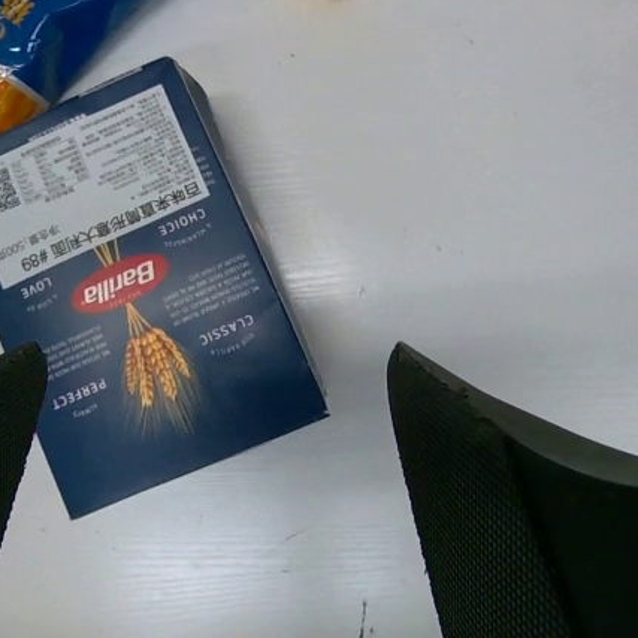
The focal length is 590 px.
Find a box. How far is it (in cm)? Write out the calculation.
Pixel: (108, 238)
Edge pixels: (58, 106), (201, 467)
Span in pixels = sqrt((201 - 58)**2 + (467 - 106)**2) = 388 px
True span ~ 19.3 cm
Depth = focal length * true span / span in pixels = 590 * 19.3 / 388 = 29.3 cm
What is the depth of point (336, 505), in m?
0.343
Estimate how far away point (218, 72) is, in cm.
36.5
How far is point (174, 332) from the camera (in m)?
0.283
